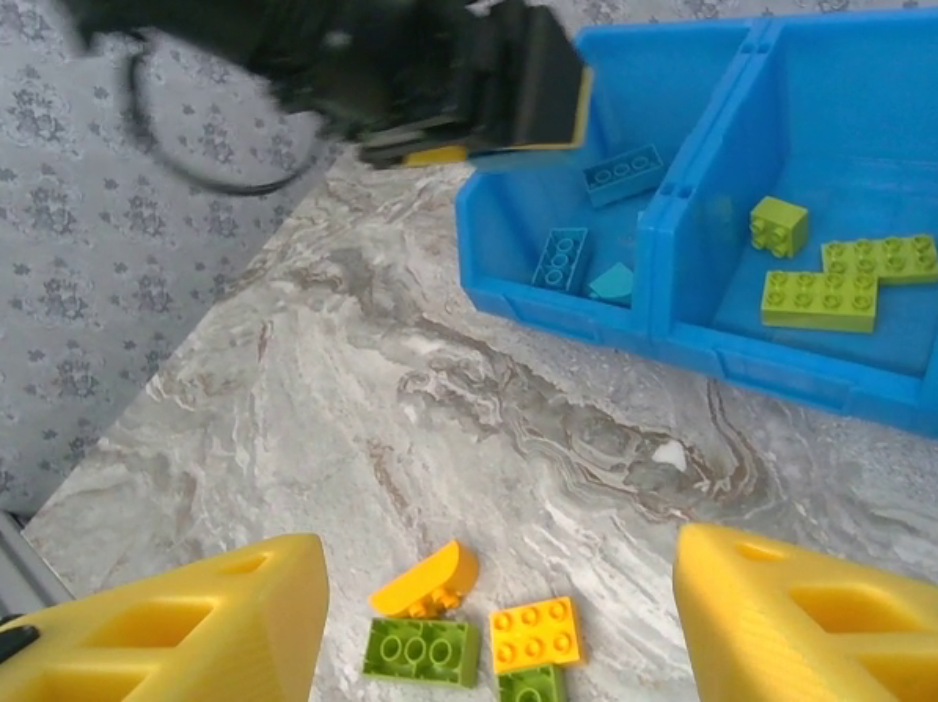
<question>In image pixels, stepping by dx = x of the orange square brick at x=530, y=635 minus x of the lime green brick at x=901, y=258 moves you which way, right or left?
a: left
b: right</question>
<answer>a</answer>
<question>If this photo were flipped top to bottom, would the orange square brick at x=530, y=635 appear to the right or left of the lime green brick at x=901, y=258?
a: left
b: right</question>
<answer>a</answer>
